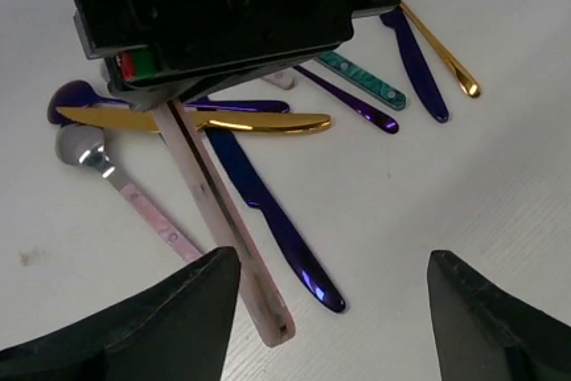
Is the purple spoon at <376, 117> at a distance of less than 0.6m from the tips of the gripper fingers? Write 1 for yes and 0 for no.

1

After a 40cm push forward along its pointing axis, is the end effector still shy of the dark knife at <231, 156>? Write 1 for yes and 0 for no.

0

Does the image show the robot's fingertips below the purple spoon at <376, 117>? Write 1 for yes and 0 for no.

1

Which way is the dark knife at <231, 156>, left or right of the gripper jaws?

left

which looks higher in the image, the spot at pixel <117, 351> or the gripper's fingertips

the gripper's fingertips

